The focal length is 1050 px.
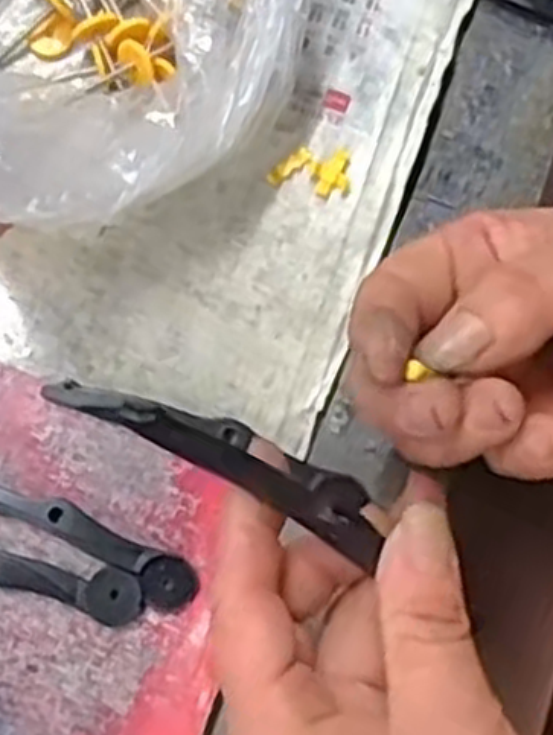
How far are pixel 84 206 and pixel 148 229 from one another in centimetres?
5.0

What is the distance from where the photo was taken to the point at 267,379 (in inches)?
14.20

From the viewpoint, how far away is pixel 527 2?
384 millimetres

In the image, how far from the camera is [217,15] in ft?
1.099

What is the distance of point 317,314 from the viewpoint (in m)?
0.365

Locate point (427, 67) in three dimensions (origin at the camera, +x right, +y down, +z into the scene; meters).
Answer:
(0.053, -0.107, 0.378)

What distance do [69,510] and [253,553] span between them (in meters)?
0.093

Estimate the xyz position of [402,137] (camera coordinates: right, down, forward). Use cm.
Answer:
(4.4, -8.0, 37.0)

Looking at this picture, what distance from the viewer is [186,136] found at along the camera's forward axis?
32.6 cm

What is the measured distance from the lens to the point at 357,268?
367 millimetres

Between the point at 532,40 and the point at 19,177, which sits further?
the point at 532,40

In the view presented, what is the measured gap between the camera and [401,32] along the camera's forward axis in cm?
38.1

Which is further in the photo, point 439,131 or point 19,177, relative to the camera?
point 439,131

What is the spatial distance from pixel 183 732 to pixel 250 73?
212mm

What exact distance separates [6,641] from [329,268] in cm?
16.5

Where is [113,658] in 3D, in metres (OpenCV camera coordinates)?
(-0.053, 0.094, 0.343)

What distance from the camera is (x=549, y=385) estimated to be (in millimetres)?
310

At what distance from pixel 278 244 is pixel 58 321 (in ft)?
0.266

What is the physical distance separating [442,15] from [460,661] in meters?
0.232

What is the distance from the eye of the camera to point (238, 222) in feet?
1.207
